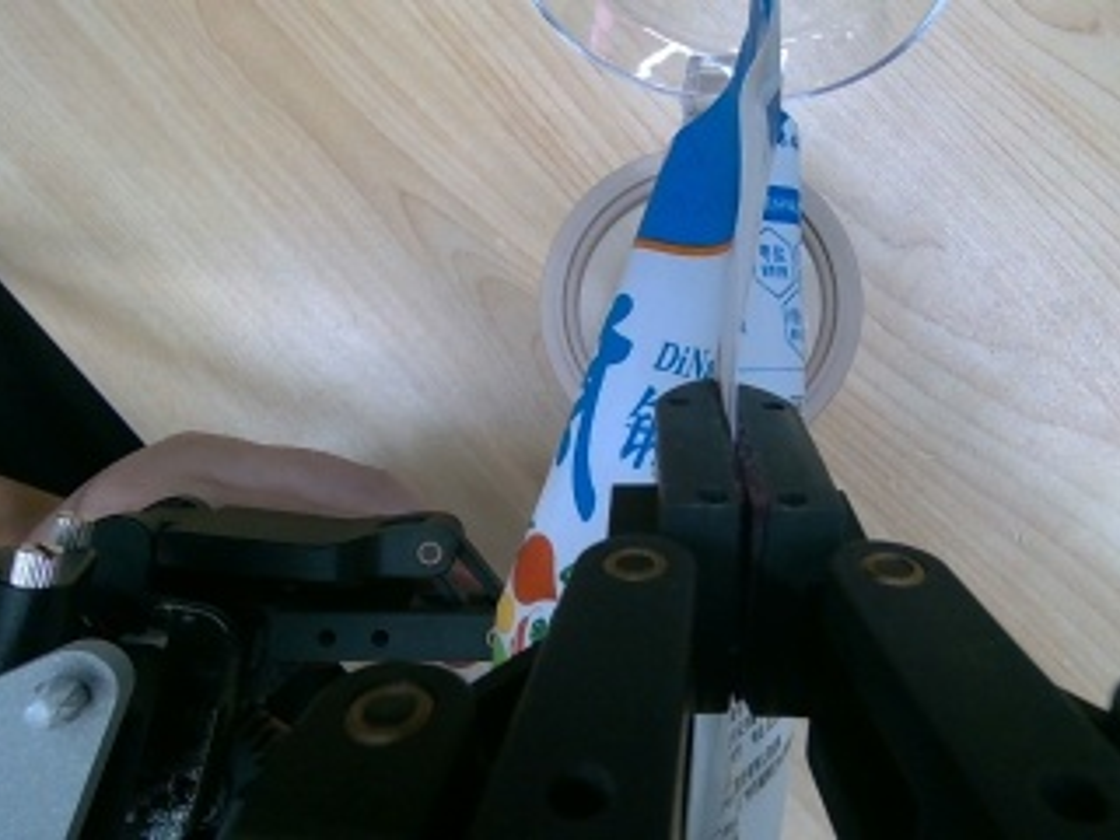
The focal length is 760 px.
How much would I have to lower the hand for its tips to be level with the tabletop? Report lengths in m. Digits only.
0.166
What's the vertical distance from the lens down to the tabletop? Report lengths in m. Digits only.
0.278
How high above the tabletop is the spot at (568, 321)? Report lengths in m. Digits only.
0.092
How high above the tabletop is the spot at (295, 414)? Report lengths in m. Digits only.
0.000
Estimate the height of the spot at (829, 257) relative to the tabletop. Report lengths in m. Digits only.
0.091
